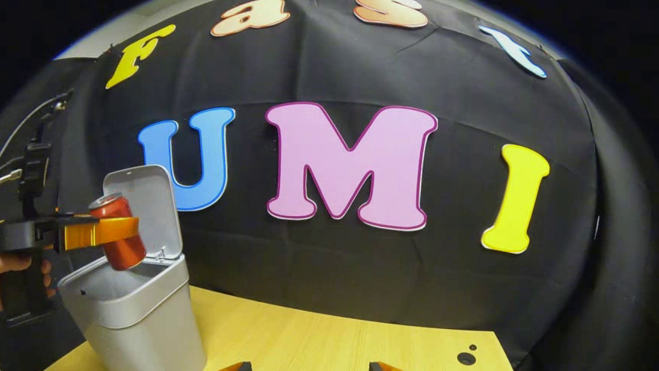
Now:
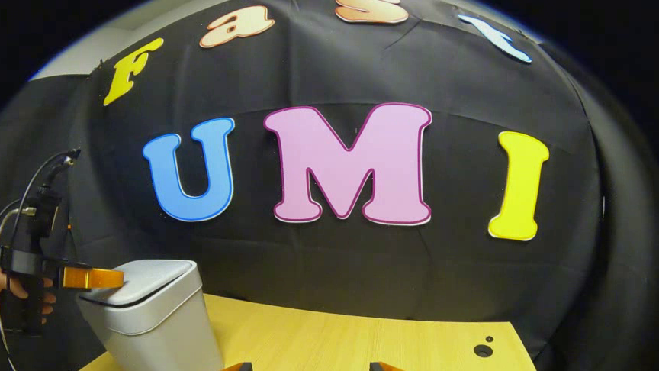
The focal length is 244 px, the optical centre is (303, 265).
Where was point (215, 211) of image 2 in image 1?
[206, 202]
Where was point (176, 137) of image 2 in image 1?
[174, 124]
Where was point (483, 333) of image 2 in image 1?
[466, 341]
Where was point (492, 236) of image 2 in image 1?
[484, 247]
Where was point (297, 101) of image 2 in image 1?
[302, 96]
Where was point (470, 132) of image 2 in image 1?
[474, 142]
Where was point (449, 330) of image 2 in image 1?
[434, 336]
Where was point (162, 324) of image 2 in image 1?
[147, 318]
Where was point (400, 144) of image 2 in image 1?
[402, 148]
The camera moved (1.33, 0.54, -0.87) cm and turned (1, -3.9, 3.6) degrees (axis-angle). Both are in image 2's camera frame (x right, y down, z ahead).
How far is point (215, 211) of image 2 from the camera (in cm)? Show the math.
Same point in image 1: (206, 202)
Lens distortion: too large to triangulate
Estimated depth ≈ 59.7 cm
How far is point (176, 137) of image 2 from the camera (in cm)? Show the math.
Same point in image 1: (174, 124)
Lens distortion: too large to triangulate
Estimated depth ≈ 49.3 cm
